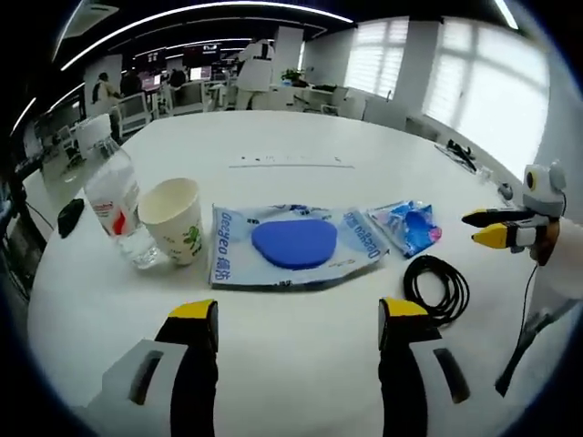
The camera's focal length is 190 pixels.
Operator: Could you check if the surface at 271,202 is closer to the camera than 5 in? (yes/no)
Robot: no
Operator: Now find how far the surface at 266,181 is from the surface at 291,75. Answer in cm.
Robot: 350.3 cm
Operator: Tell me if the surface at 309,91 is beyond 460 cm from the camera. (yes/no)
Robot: no
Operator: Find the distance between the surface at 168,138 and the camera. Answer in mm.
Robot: 485 mm
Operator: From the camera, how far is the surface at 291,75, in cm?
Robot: 279.4 cm
